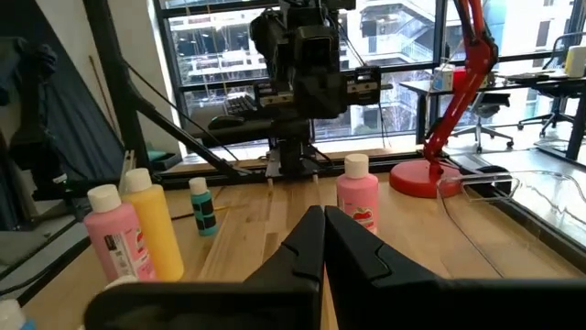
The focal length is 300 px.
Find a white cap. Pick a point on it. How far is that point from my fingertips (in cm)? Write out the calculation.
Where the fingertips would meet: pixel (327, 216), depth ≈ 10.9 cm
White cap: pixel (103, 195), depth ≈ 31.5 cm
Ahead = object depth − fingertip depth = 31.5 − 10.9 = 20.6 cm
Right of the fingertips ≈ -22.0 cm
Down from the fingertips ≈ 1.4 cm
Total distance = √(ahead² + right² + down²) = √(20.6² + (-22.0)² + 1.4²) = 30.2 cm
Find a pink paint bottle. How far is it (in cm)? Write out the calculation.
Pixel: (357, 182)
Opposite edges: (337, 194), (377, 193)
Span in the image = √((377 − 337)² + (194 − 193)²) = 40 px
Real span ≈ 4.6 cm
Depth = focal length × real span / span in the image = 300 × 4.6 / 40 = 34.5 cm
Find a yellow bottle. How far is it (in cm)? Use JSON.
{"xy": [145, 193], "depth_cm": 36.6}
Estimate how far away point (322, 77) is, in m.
0.403
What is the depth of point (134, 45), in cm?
317.3
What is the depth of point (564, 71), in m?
2.333
